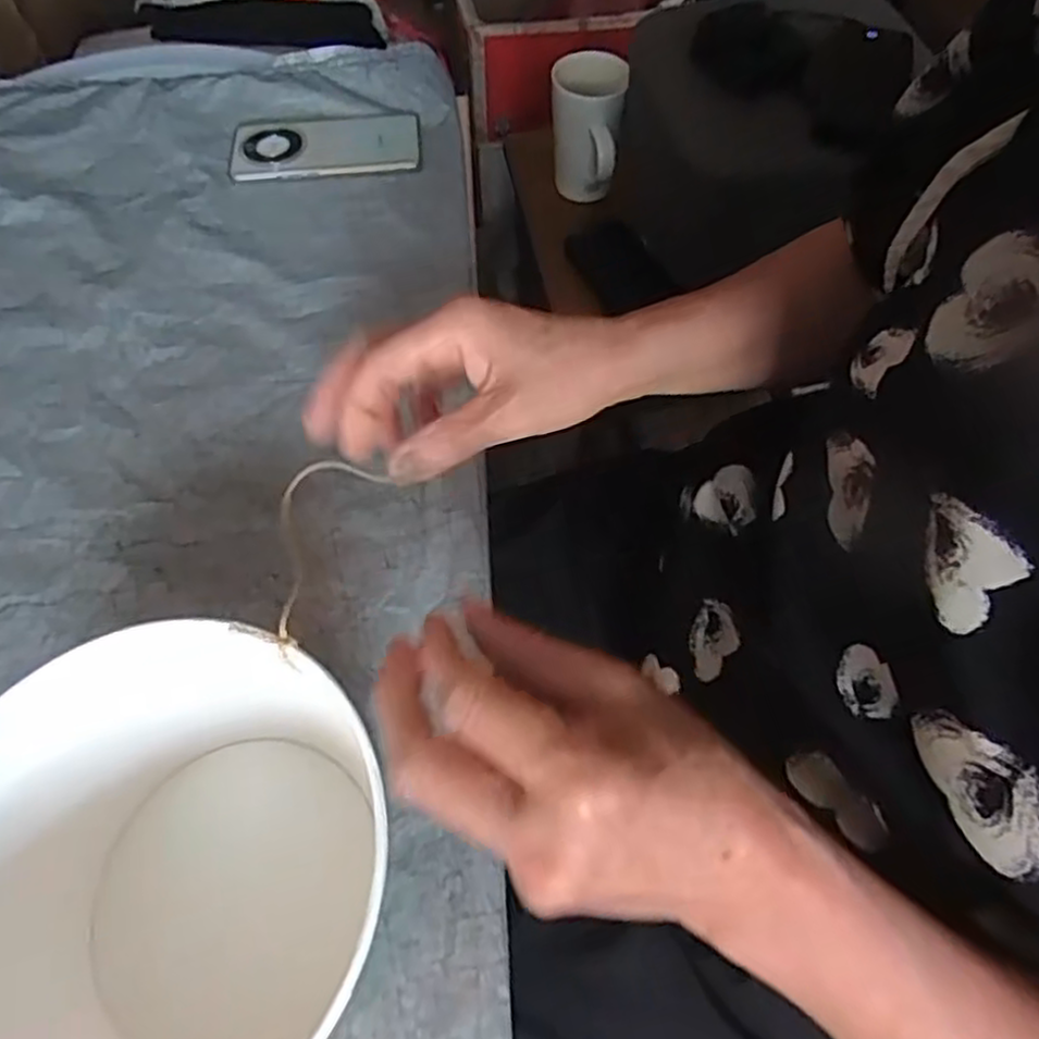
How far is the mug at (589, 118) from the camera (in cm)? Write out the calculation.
Edges: (589, 51), (589, 204)
True size parallel to the image plane ≈ 17.3 cm
Size in pixels = 204 - 51 = 153 px
Focal length ≈ 770 px
Depth = focal length × true size / size in pixels = 770 × 17.3 / 153 = 87.1 cm
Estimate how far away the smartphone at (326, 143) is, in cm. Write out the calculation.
Edges: (230, 154), (420, 141)
True size parallel to the image plane ≈ 16.8 cm
Size in pixels = √((420 - 230)² + (154 - 141)²) = 190 px
Depth = focal length × true size / size in pixels = 770 × 16.8 / 190 = 68.1 cm
